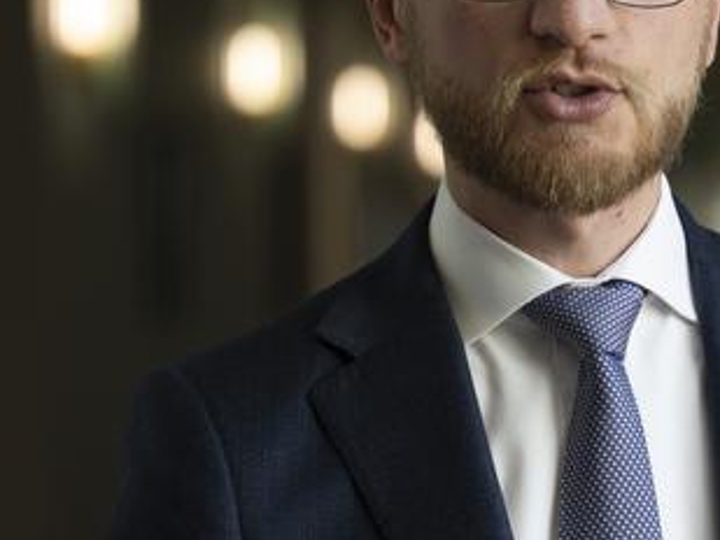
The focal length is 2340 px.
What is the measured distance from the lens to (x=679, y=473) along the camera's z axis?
1590mm

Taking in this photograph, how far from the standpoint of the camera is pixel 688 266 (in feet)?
5.42

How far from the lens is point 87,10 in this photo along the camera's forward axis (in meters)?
6.13

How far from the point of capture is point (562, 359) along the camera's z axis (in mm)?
1602

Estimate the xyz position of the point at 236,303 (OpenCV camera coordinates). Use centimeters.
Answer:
(-43, 12, 816)

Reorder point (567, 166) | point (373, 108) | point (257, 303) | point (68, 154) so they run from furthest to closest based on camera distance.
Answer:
1. point (373, 108)
2. point (257, 303)
3. point (68, 154)
4. point (567, 166)

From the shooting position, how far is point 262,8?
8474mm

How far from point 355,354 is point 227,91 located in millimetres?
6287

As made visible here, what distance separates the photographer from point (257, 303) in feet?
27.9

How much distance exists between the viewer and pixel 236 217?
802 centimetres

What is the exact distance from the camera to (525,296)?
1592 mm

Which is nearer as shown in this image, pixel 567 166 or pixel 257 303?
pixel 567 166

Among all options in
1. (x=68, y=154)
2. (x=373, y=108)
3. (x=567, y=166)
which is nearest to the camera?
(x=567, y=166)

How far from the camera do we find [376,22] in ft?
5.58

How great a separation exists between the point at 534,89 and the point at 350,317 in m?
0.23

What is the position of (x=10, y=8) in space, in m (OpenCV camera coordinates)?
(-0.85, -0.64, 5.71)

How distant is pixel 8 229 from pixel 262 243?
286 cm

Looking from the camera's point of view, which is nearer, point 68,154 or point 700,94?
point 700,94

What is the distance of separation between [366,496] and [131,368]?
5.33 meters

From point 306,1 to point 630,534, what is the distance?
8.03 meters

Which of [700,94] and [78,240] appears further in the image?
[78,240]

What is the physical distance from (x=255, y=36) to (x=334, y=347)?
678cm

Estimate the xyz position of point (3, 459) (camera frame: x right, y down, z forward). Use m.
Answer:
(-0.85, 0.45, 5.66)
